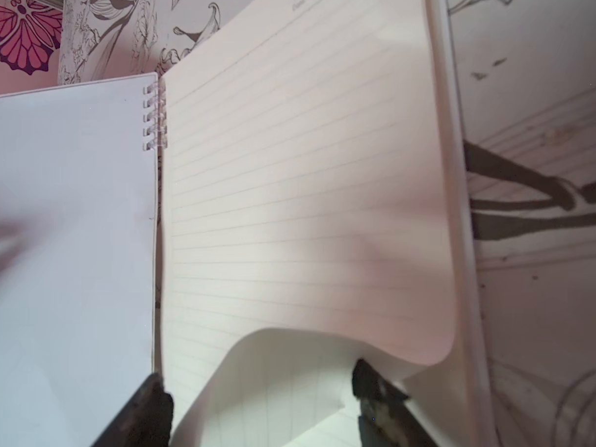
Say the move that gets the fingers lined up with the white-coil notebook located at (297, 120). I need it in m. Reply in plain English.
0.014 m to the right and 0.055 m up in the gripper frame.

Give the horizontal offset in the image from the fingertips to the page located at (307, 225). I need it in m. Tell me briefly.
Probably 0.018 m to the right.

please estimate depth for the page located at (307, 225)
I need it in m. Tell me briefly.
Roughly 0.135 m.

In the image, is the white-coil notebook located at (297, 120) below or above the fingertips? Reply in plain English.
In the image, the white-coil notebook located at (297, 120) is above the fingertips.

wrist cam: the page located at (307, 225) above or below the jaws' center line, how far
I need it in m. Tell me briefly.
Estimate: 0.021 m up.

